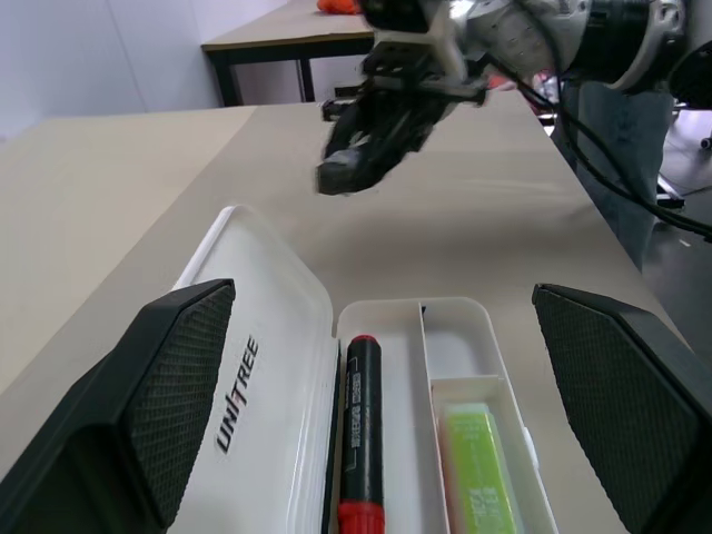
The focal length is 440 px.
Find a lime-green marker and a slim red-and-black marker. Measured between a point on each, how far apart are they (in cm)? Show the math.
Lime-green marker: pixel (481, 497), depth ≈ 18.4 cm
Slim red-and-black marker: pixel (362, 516), depth ≈ 17.5 cm
Offset across the image ≈ 5.1 cm
Depth offset = 18.4 - 17.5 = 0.9 cm
Distance = √(offset across the image² + depth offset²) = √(5.1² + 0.9²) = 5.2 cm
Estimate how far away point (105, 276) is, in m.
0.352
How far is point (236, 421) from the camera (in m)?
0.173
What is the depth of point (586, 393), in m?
0.080
